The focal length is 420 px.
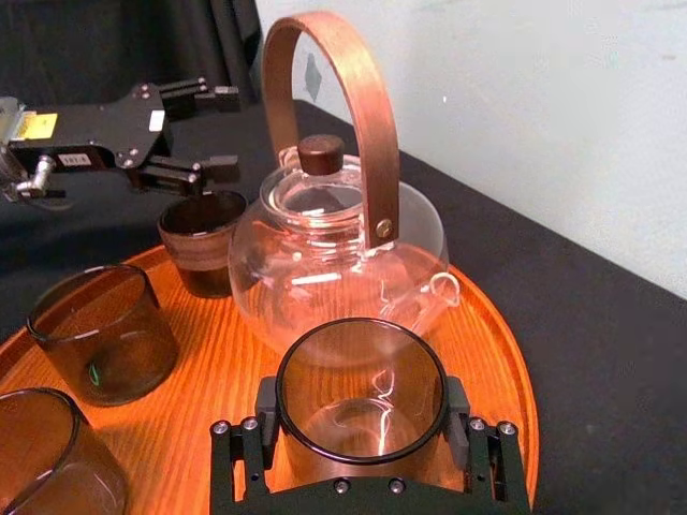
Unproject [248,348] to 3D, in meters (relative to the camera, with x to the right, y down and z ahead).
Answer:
(-0.067, 0.058, 0.289)

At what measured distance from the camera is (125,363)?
0.251m

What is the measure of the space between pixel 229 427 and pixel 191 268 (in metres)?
0.189

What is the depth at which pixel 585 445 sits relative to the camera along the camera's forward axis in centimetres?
22.0

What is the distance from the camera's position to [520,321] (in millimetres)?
295

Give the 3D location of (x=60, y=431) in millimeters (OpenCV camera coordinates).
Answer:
(-142, 84, 209)

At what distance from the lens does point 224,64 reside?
0.912 meters

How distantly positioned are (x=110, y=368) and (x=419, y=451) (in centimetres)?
19.0

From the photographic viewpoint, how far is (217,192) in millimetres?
351

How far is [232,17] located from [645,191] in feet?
2.798

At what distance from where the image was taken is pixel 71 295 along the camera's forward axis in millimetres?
270

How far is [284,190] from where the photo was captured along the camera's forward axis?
25.8 cm

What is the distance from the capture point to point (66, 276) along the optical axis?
0.384 metres

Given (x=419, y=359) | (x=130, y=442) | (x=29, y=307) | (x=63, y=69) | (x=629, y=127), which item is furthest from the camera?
(x=63, y=69)

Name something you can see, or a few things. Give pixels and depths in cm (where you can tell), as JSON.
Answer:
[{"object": "round wooden tray", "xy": [490, 353], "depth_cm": 26.7}, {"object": "dark smoky glass", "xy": [360, 393]}]

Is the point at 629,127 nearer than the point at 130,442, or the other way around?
the point at 130,442

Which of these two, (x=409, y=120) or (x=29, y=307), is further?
(x=409, y=120)

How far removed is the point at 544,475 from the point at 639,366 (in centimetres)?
10.3
